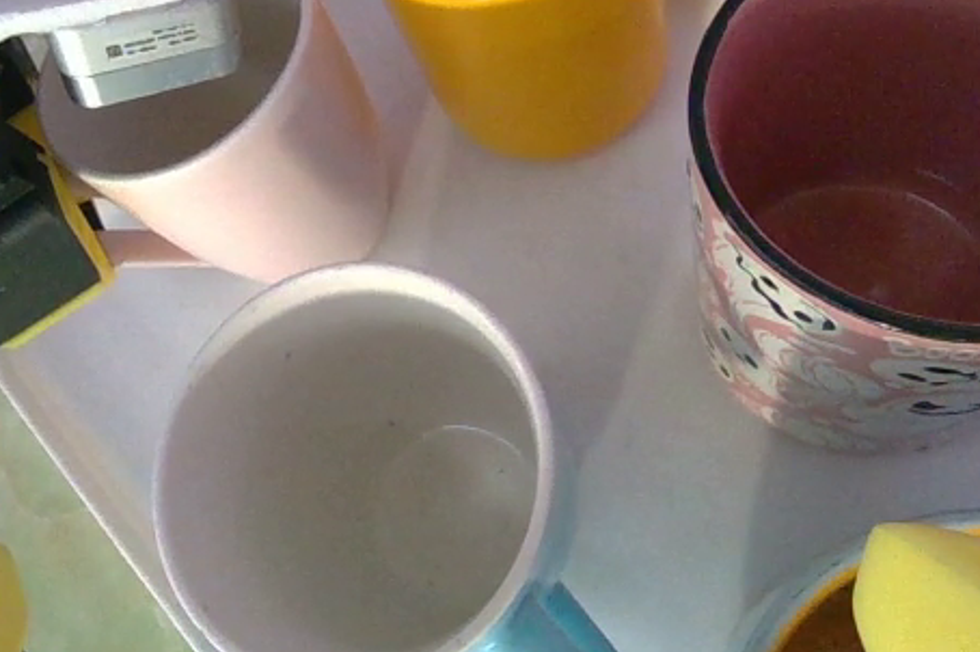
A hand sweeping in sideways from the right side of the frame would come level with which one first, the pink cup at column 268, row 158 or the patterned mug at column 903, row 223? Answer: The patterned mug.
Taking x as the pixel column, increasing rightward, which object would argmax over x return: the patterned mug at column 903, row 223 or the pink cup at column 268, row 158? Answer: The patterned mug.
